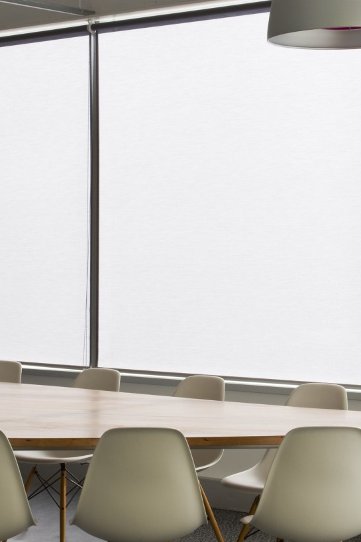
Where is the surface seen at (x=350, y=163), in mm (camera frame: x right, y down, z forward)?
(1116, -701, 6721)

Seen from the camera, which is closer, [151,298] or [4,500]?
[4,500]

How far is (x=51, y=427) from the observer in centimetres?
452

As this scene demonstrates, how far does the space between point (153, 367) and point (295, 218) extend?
157 cm

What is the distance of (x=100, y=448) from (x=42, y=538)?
2.42m

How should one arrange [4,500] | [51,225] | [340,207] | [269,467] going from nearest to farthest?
1. [4,500]
2. [269,467]
3. [340,207]
4. [51,225]

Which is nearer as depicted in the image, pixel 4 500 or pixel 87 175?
pixel 4 500

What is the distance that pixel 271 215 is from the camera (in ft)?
23.1

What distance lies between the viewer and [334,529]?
4.03m

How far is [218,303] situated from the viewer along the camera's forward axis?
23.9 ft

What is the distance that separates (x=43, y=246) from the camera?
26.5 ft

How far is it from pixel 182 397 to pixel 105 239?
7.17 feet

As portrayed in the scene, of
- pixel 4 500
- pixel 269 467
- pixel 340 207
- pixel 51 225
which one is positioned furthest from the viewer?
pixel 51 225

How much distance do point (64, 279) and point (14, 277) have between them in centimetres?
50

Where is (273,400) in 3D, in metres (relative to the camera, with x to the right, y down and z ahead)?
(0.62, 0.87, 6.89)

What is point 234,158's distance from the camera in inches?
282

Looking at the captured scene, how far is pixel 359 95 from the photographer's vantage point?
263 inches

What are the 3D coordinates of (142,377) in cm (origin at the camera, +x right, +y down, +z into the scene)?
(-27, 77, 744)

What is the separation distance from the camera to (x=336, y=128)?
6.77 meters

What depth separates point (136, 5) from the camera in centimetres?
744

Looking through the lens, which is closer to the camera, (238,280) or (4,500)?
(4,500)

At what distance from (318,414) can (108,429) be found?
1168 mm

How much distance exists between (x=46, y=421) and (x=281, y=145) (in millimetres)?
3028
